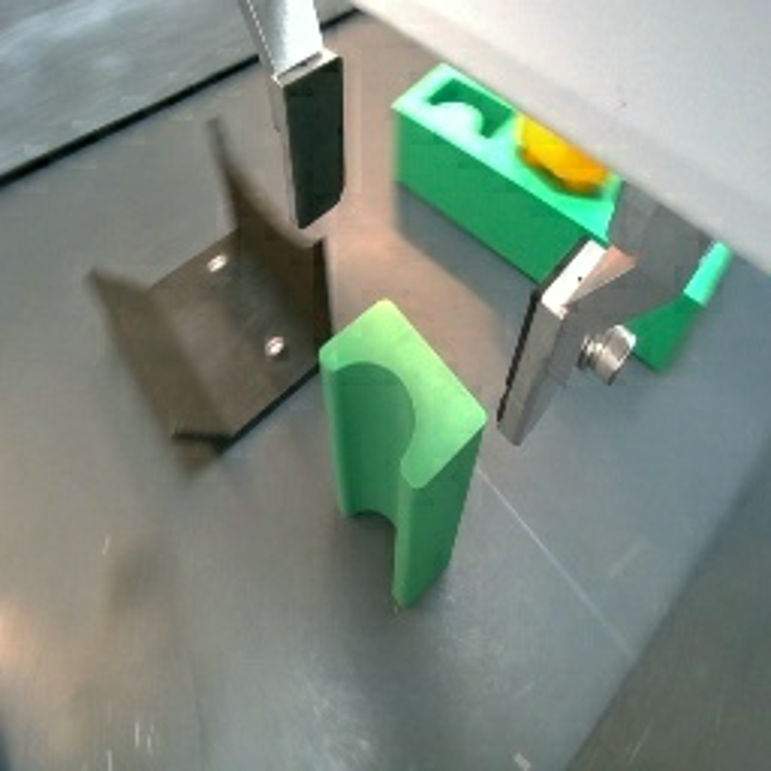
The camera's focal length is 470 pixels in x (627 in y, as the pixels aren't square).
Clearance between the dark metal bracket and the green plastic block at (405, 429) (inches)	2.5 in
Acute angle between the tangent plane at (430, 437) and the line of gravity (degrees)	89 deg
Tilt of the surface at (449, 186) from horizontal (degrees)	90 deg
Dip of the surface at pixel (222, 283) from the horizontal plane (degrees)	1 deg
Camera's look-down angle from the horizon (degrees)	54 deg
